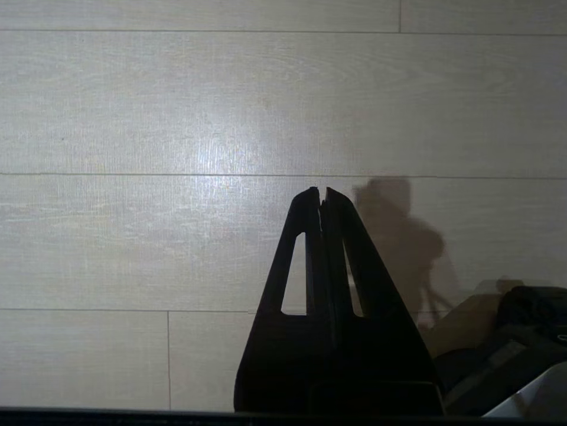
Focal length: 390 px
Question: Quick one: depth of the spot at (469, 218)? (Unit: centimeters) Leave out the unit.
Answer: 54.4

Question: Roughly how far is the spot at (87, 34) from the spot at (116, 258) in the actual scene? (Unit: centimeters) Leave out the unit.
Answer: 31.1

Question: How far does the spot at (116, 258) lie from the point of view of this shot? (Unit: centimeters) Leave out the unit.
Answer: 55.0

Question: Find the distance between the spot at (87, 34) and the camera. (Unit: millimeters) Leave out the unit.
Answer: 525

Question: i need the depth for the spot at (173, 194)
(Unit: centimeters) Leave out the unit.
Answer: 54.2

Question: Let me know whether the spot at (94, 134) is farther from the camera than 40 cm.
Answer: Yes

